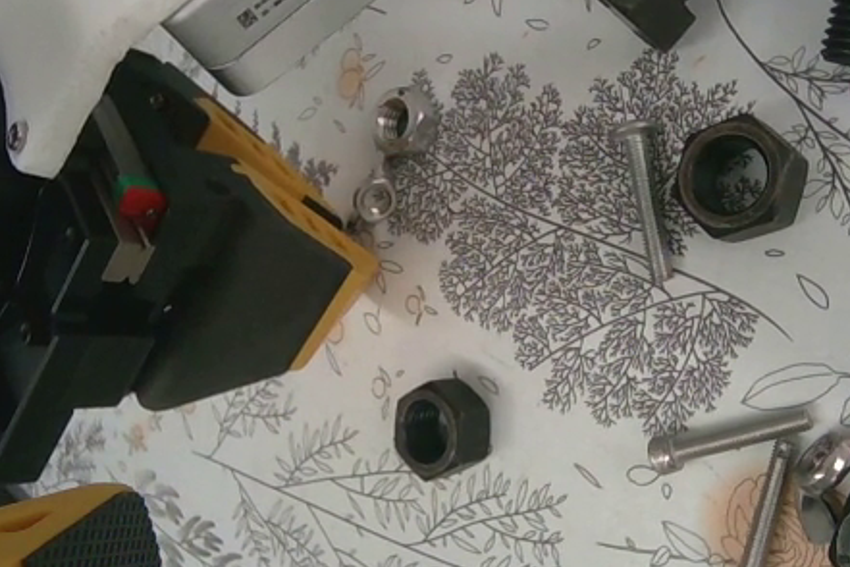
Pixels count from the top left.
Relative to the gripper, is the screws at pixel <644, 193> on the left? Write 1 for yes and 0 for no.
0
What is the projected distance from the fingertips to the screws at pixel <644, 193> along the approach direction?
0.092 m
